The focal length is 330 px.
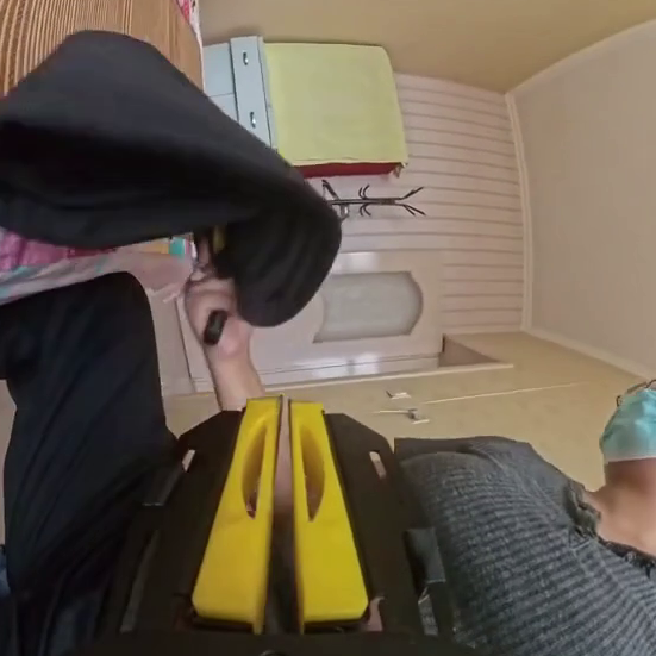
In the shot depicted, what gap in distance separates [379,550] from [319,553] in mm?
14

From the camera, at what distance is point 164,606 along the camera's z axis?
0.045 meters

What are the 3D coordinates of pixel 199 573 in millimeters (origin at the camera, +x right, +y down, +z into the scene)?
(-27, 50, 54)

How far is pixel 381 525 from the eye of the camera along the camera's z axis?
71 mm

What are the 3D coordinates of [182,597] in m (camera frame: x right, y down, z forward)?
(-0.029, 0.053, 0.048)

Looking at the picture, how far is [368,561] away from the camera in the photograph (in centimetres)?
6.1

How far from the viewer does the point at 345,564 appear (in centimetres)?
6.0

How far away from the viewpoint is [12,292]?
10.70 inches

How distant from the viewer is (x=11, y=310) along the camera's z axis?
0.337m

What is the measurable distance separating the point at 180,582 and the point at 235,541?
16mm

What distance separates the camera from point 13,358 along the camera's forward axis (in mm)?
335

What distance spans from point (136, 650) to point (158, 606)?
0.042 feet

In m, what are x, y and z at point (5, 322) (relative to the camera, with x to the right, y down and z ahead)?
(-0.435, -0.038, 0.330)

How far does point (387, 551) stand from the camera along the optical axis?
6.4 cm

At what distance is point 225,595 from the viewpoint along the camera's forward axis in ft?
0.164

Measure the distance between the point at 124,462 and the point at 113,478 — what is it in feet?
0.080
